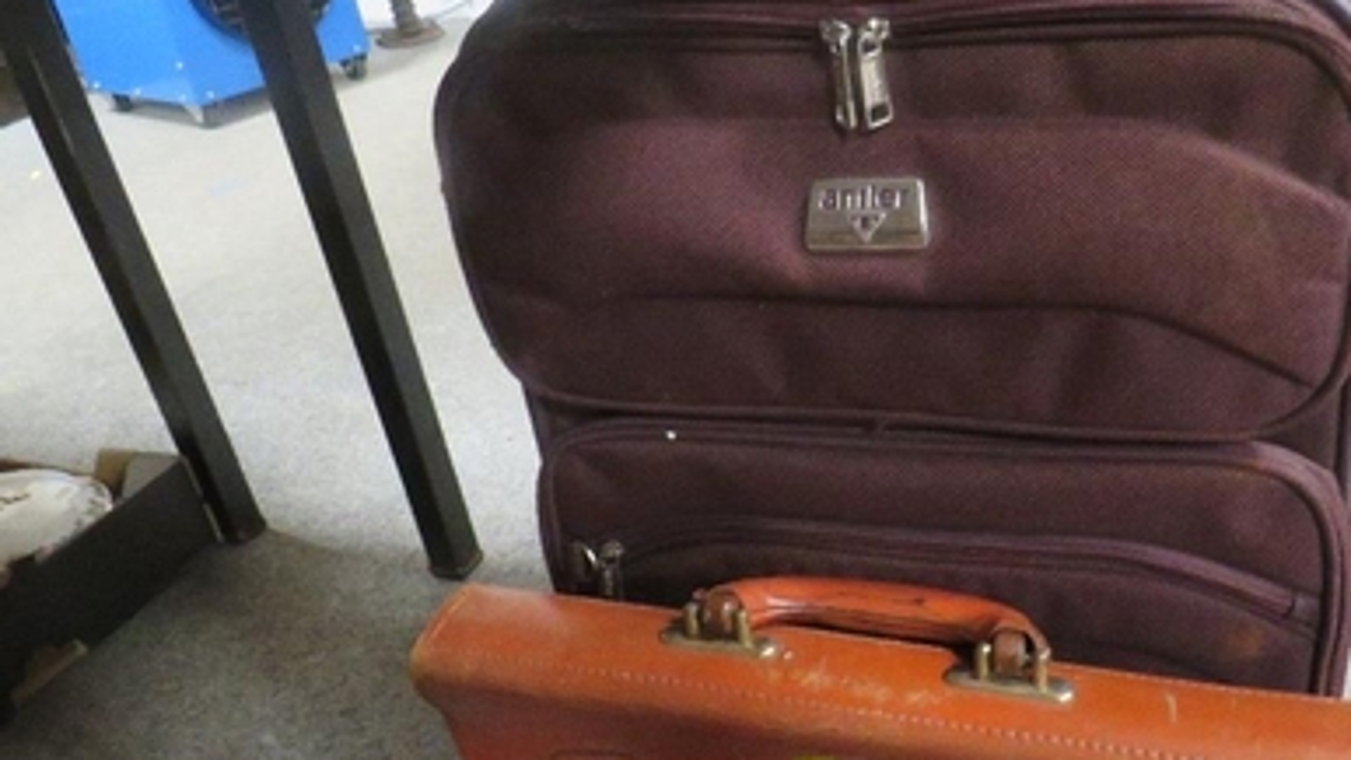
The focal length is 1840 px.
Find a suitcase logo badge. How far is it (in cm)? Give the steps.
Pixel: (866, 215)
Edge pixels: (810, 215), (929, 215)
Span in pixels = 929 − 810 = 119 px
Physical span ≈ 4.8 cm
Distance = focal length × physical span / span in pixels = 1840 × 4.8 / 119 = 74.2 cm
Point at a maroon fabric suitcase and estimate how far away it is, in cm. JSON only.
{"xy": [950, 257], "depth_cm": 73.9}
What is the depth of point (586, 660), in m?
0.775
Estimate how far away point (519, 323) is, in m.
0.821
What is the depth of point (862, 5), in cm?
72.0
